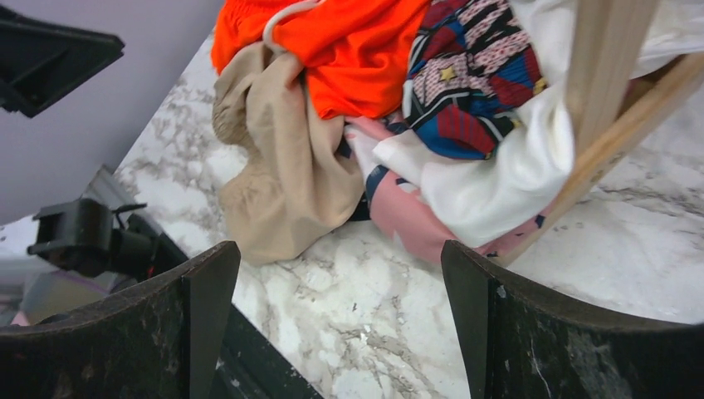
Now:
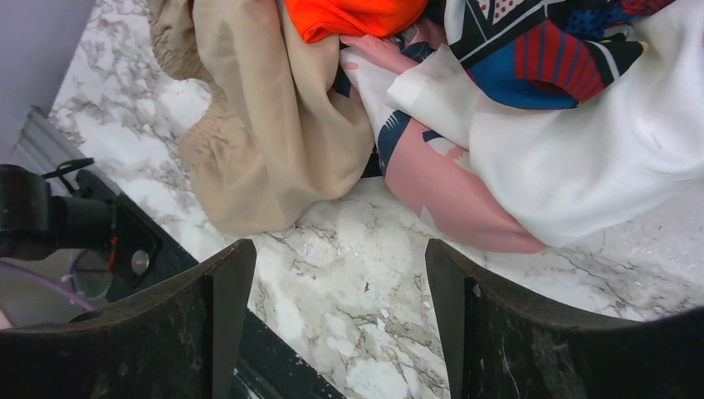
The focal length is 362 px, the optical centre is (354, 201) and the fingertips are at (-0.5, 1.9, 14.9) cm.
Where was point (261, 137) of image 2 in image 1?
[284, 179]
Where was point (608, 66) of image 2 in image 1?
[492, 131]
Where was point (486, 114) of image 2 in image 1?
[430, 163]
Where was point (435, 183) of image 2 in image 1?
[402, 212]
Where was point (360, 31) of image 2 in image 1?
[358, 113]
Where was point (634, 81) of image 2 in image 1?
[516, 143]
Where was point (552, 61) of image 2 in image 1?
[458, 126]
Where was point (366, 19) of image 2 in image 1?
[362, 106]
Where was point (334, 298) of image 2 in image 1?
[327, 316]
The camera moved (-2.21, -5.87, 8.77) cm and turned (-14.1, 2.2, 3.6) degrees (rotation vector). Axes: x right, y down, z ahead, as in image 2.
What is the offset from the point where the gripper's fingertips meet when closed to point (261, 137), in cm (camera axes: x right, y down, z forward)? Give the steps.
Match in image 1: (284, 179)
Lens distortion: small
With the camera's turn undone = (284, 179) rotated by (14.1, -2.2, -3.6) degrees = (262, 91)
Parallax in y = 91 − 137 = -46 px
Pixels from centre = 91 − 201 = -110 px
Depth = (focal length × move down − pixels from centre × move ahead) ÷ parallax = (362 × (-5.87) − (-110) × 8.77) ÷ (-46) = (-2124.94 − (-964.7)) ÷ (-46) = -1160.24 ÷ (-46) = 25.2 cm
Right of the camera = (x − centre x) × depth ÷ focal length = (261 − 354) × 25.2 ÷ 362 = -6.5 cm
Down from the camera = (y − centre y) × depth ÷ focal length = (137 − 201) × 25.2 ÷ 362 = -4.5 cm
From the fingertips = (right, down, depth) − fingertips = (-6.5, -4.5, 25.2) − (-0.5, 1.9, 14.9) = (-6.0, -6.4, 10.3) cm
Is that point where the fingertips would close? no
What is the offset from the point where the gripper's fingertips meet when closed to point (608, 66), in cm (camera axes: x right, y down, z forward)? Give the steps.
Match in image 1: (492, 131)
Lens distortion: small
With the camera's turn undone = (492, 131) rotated by (14.1, -2.2, -3.6) degrees = (479, 25)
Parallax in x = 479 − 608 = -129 px
Pixels from centre = 479 − 354 = 125 px
Depth = (focal length × move right − pixels from centre × move ahead) ÷ parallax = (362 × (-2.21) − 125 × 8.77) ÷ (-129) = (-800.02 − 1096.25) ÷ (-129) = -1896.27 ÷ (-129) = 14.7 cm
Right of the camera ≈ 10.5 cm
Down from the camera ≈ -5.6 cm
From the fingertips = (right, down, depth) − fingertips = (10.5, -5.6, 14.7) − (-0.5, 1.9, 14.9) = (11.0, -7.5, -0.2) cm
Is that point where the fingertips would close? no
